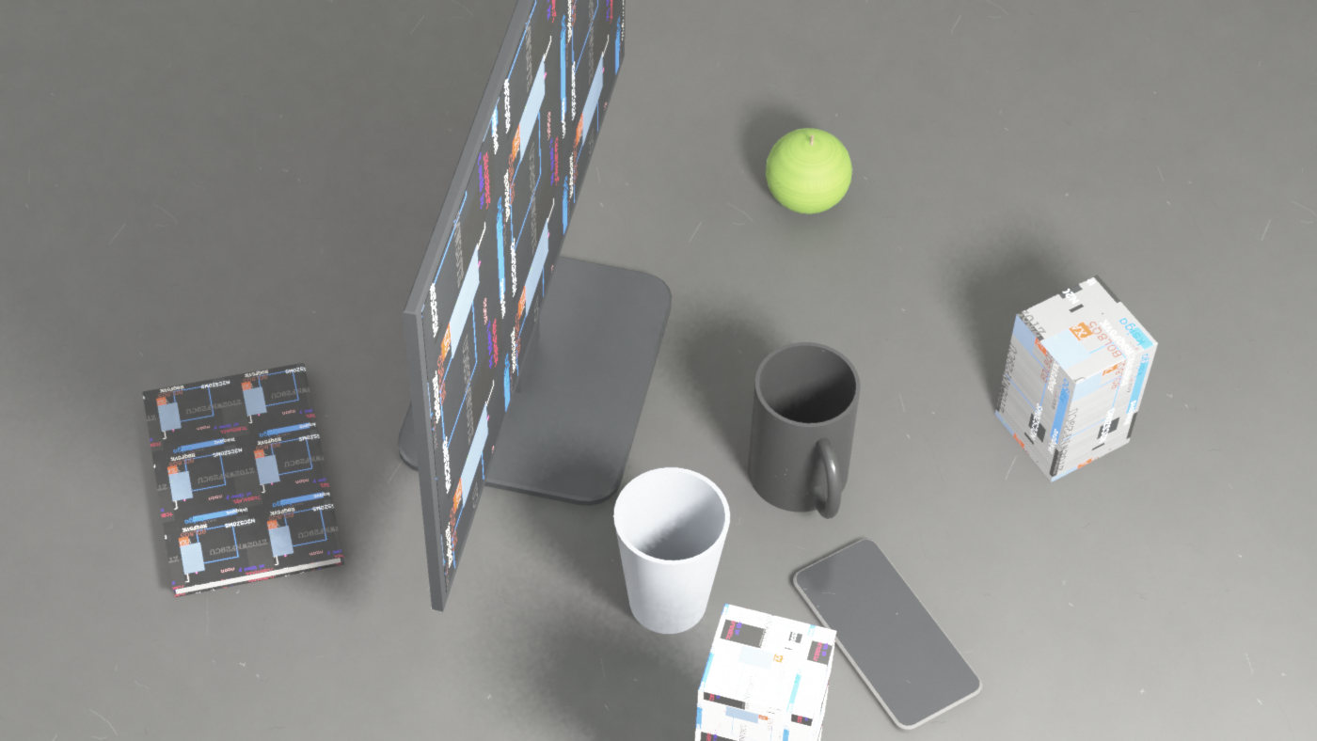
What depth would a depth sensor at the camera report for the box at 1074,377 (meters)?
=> 1.81 m
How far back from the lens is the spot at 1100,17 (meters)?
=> 2.19 m
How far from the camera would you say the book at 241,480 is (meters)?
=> 1.88 m
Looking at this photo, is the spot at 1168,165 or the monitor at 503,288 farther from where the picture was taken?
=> the spot at 1168,165
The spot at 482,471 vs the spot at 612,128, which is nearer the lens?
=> the spot at 482,471
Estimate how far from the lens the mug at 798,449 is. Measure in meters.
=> 1.82 m
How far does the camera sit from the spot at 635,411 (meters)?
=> 1.92 m
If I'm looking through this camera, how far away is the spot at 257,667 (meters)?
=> 1.80 m
